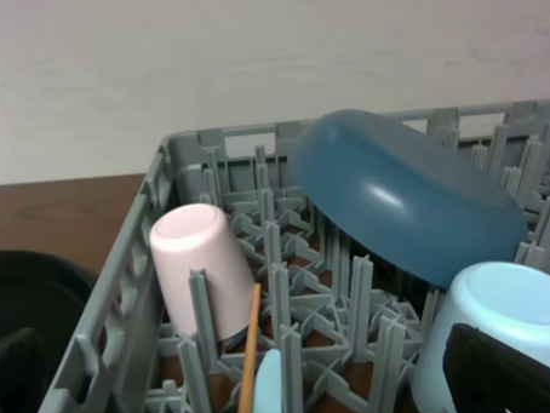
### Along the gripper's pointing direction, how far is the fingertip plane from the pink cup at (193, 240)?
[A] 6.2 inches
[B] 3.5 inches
A

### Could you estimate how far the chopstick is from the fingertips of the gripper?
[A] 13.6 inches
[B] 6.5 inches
B

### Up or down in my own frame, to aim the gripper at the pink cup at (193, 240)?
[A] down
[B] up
A

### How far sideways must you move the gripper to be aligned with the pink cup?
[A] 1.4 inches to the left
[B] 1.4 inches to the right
A

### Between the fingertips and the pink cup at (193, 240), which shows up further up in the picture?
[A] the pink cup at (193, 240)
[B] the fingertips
A

